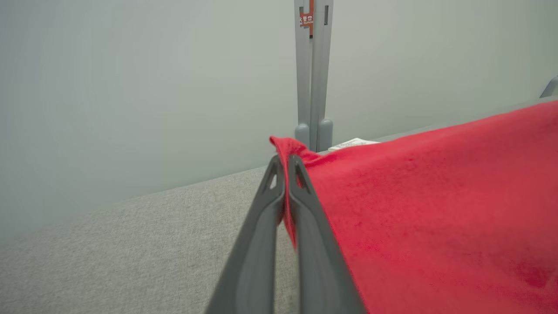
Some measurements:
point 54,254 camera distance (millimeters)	190
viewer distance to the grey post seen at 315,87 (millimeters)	514
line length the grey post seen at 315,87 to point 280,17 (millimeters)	173
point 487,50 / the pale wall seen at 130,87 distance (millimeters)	900
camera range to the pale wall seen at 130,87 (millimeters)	412
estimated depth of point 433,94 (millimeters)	616
